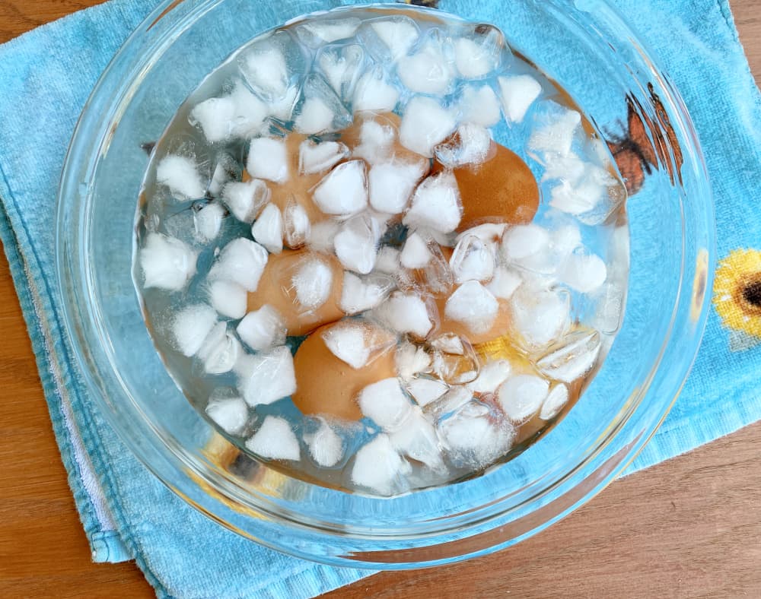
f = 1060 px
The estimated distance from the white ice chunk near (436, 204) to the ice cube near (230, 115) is 10 centimeters.
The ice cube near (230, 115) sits 47 centimeters from the camera.
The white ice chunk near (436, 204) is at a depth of 46 centimeters.
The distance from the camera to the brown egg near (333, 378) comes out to 45 centimeters.
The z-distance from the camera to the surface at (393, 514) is 49 centimeters.
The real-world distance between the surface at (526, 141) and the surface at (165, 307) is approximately 18 centimeters.
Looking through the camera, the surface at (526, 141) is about 48 centimeters away.
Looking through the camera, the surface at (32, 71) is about 51 centimeters away.
